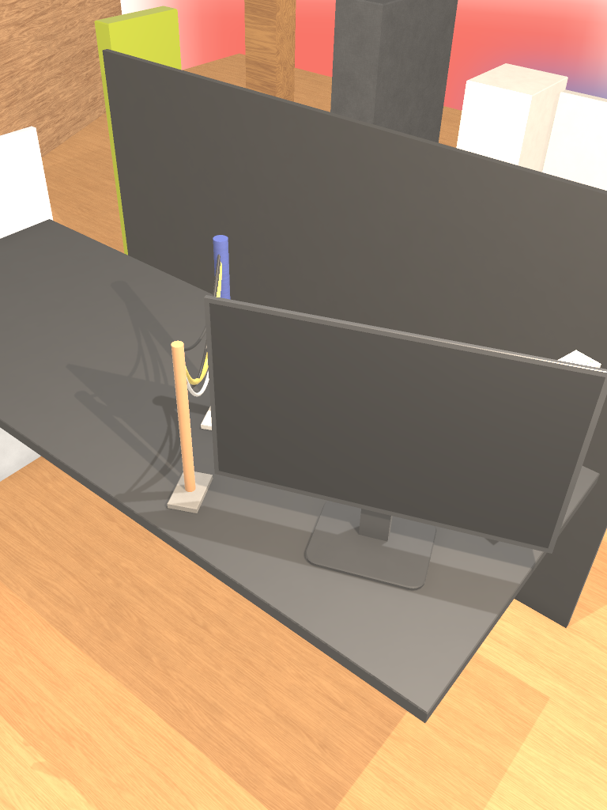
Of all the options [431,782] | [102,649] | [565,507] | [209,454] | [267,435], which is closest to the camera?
[565,507]

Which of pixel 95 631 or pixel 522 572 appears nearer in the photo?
pixel 522 572

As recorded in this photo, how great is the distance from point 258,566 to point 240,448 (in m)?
0.21

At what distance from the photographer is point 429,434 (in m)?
1.24

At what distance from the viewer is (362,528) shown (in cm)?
143.2

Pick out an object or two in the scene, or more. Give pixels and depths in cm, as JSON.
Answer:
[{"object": "monitor", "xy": [397, 433], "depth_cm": 126.0}]

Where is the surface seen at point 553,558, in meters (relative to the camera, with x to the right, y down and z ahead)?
(0.715, 0.437, 2.222)

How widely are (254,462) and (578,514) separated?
1.09 meters

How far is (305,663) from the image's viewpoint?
2212 mm

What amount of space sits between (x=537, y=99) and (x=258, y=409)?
3130mm

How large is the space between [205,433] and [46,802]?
40.23 inches

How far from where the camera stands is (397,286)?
82.67 inches

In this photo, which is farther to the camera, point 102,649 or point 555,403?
point 102,649

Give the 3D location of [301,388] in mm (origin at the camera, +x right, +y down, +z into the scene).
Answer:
(-3, -26, 1262)

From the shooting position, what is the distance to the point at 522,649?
2.27m

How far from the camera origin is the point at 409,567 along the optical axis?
4.551 feet

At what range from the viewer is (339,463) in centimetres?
133.7

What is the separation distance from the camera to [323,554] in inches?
55.35
